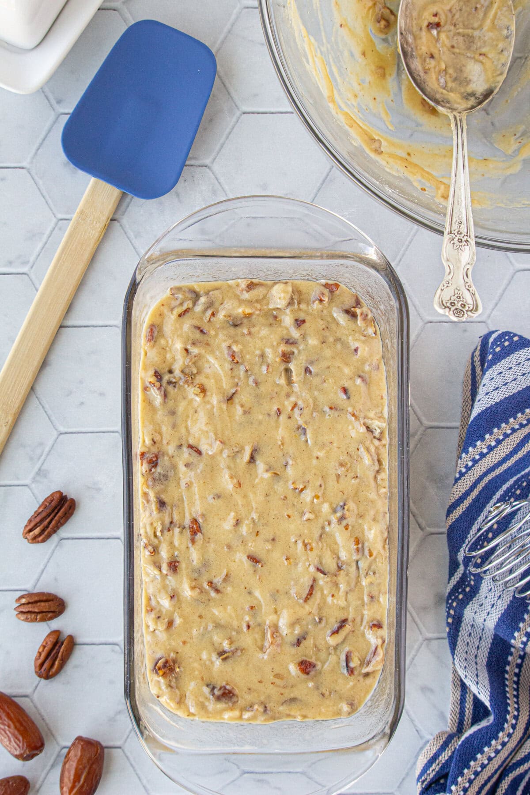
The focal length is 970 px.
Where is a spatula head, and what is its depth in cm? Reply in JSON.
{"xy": [141, 110], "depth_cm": 50.9}
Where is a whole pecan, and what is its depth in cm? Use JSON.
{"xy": [48, 517], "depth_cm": 51.1}
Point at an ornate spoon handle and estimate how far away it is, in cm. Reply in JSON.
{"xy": [458, 236], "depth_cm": 42.6}
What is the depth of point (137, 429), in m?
0.48
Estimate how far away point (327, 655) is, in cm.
46.9
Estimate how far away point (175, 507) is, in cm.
46.7
